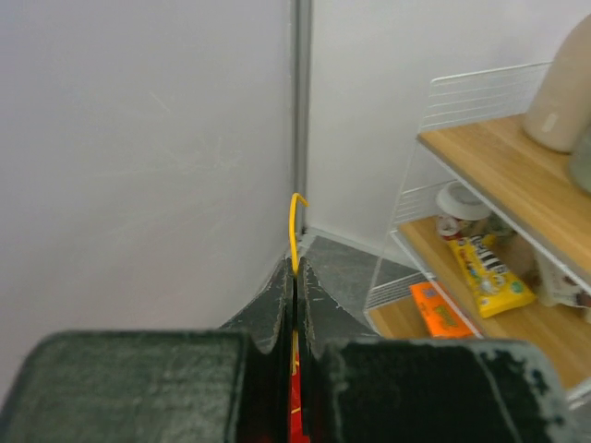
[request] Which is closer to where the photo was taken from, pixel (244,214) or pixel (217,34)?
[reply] Pixel (217,34)
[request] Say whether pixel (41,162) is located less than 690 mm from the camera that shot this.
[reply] Yes
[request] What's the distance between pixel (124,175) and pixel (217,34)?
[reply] 215 mm
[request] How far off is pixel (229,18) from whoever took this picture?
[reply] 464 mm
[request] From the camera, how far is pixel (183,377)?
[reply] 31 mm
